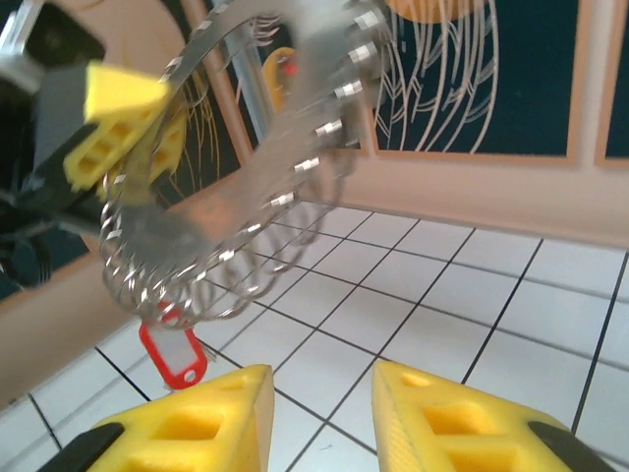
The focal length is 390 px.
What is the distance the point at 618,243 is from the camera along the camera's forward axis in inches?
20.91

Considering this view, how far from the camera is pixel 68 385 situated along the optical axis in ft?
1.819

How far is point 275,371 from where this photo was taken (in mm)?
484

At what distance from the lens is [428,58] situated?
0.582 metres

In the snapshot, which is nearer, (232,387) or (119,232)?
(232,387)

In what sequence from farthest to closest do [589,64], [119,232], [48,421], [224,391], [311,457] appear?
1. [48,421]
2. [589,64]
3. [311,457]
4. [119,232]
5. [224,391]

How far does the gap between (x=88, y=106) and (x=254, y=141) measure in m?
0.725

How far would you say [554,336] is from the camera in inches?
16.71

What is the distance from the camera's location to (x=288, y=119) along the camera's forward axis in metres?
0.114

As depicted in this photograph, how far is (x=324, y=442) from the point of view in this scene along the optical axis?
0.388 m

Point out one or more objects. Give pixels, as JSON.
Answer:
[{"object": "loose key", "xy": [176, 356]}]

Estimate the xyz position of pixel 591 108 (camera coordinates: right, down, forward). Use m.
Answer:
(0.347, -0.164, 0.481)

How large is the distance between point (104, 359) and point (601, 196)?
29.63 inches

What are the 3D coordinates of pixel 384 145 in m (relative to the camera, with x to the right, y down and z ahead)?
(0.130, -0.175, 0.715)

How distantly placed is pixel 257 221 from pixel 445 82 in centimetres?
57.1

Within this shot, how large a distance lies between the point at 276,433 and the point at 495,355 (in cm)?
25.2

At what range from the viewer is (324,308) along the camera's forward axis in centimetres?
56.2

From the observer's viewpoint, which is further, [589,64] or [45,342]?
[45,342]
